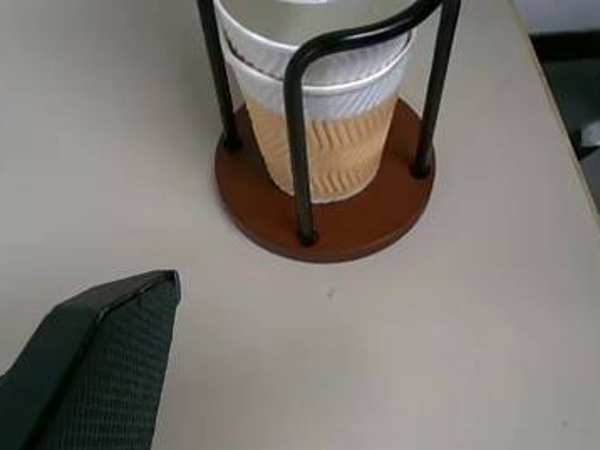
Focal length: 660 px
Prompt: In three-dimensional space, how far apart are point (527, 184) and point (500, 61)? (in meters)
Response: 0.078

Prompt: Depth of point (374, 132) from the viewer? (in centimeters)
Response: 25.7

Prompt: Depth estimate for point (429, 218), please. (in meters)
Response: 0.305

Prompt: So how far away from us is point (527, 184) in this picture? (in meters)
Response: 0.313

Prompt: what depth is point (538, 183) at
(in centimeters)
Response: 31.3

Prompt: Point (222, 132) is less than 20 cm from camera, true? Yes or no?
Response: no

